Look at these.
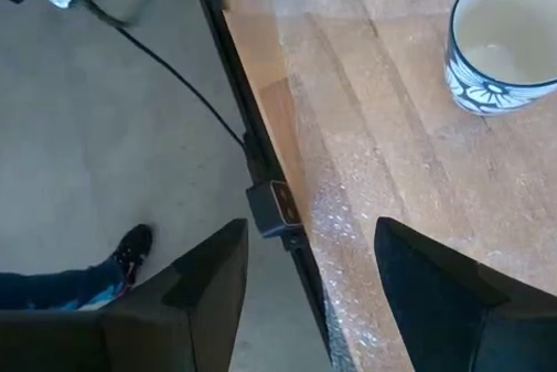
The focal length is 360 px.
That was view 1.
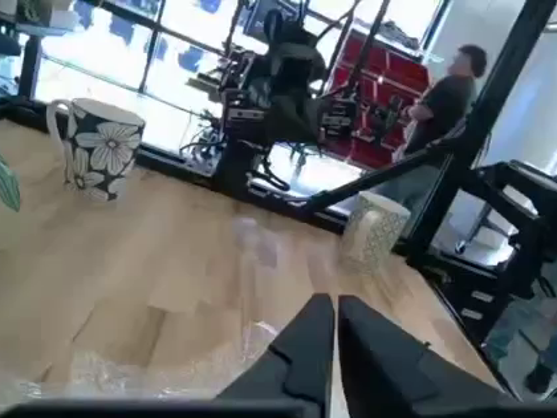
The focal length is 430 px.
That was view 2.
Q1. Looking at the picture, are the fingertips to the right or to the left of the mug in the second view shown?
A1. right

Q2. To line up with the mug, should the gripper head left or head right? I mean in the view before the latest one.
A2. right

